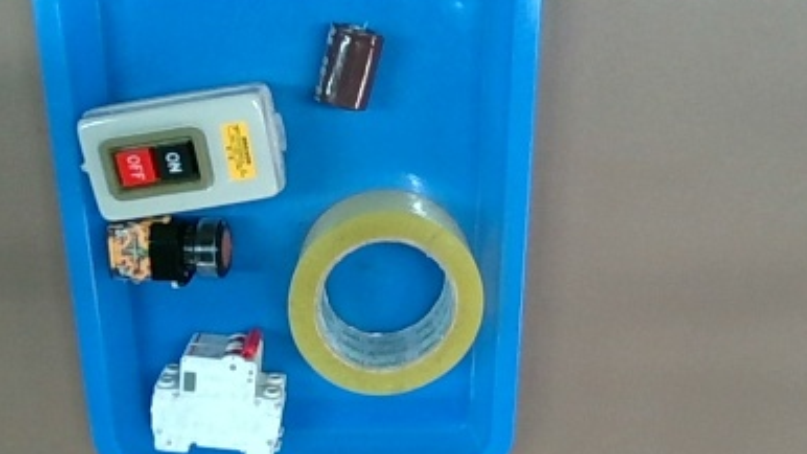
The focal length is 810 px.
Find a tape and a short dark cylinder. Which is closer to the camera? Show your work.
Tape: pixel (383, 293), depth ~ 50.7 cm
Short dark cylinder: pixel (354, 67), depth ~ 43.5 cm
Comparison: 43.5 < 50.7
Answer: short dark cylinder
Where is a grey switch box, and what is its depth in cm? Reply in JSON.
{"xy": [185, 151], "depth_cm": 41.9}
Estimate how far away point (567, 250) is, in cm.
49.9
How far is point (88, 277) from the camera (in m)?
0.465
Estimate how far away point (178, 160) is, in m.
0.421
